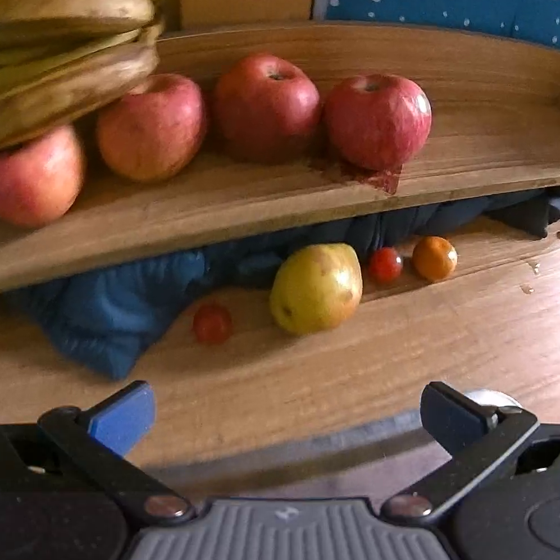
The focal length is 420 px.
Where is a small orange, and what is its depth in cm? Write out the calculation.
Location: (435, 258)
Opposite edges: (424, 278), (444, 238)
Size in pixels = √((444 - 424)² + (278 - 238)²) = 45 px
True size ≈ 3.2 cm
Distance = focal length · true size / size in pixels = 420 · 3.2 / 45 = 29.9 cm
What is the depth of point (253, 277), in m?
0.27
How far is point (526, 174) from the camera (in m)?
0.28
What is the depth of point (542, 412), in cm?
23.6
